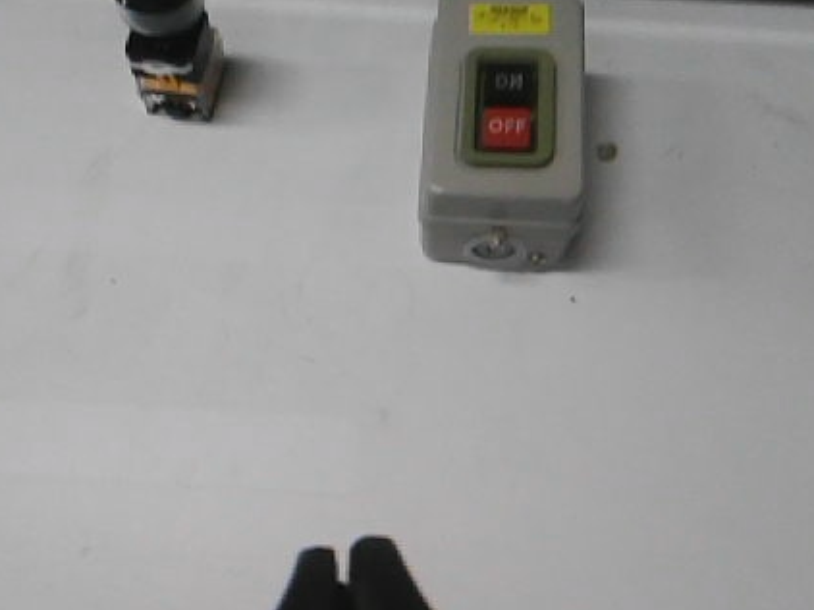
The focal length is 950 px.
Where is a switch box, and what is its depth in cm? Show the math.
Pixel: (502, 186)
Edge pixels: (425, 124), (581, 133)
Span in the image = √((581 − 425)² + (133 − 124)²) = 156 px
Physical span ≈ 5.6 cm
Distance = focal length × physical span / span in the image = 950 × 5.6 / 156 = 34.1 cm
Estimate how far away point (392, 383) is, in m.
0.358
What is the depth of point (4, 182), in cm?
40.5
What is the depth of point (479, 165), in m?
0.337
